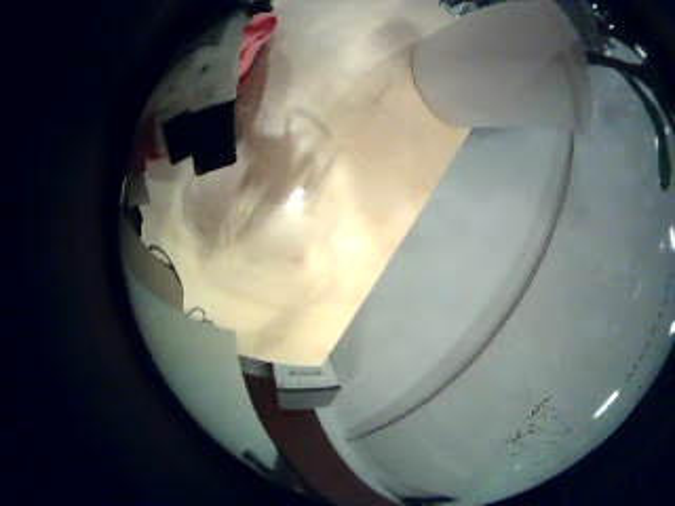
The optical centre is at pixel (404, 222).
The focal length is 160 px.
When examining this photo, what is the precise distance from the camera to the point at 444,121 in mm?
221

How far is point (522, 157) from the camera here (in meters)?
0.582

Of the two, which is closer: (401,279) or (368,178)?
(368,178)

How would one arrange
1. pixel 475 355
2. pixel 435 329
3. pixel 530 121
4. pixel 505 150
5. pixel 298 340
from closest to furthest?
pixel 530 121, pixel 298 340, pixel 475 355, pixel 435 329, pixel 505 150

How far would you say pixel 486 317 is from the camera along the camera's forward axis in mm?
474

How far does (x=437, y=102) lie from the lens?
18.1cm

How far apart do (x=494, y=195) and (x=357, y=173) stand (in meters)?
0.621

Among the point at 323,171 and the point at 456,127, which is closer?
the point at 323,171

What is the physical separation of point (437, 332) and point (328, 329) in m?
0.494

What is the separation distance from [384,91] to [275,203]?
187 millimetres

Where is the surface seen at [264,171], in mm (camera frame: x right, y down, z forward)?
(-146, -53, 125)

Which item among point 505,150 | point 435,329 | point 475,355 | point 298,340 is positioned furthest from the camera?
point 505,150

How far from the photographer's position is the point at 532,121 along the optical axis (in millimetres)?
138

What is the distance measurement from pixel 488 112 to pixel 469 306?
0.601 m

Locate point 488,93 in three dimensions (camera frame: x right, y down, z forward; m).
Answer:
(0.089, -0.139, 0.127)

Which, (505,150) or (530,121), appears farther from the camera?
(505,150)

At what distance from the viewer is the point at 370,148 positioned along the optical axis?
182mm

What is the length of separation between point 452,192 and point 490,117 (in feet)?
1.999

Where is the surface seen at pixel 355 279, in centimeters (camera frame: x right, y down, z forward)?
(-7.8, 8.8, 23.2)

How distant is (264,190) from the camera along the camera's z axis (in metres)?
0.130

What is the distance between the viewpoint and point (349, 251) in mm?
211

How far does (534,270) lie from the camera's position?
0.433m

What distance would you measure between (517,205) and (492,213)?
109mm
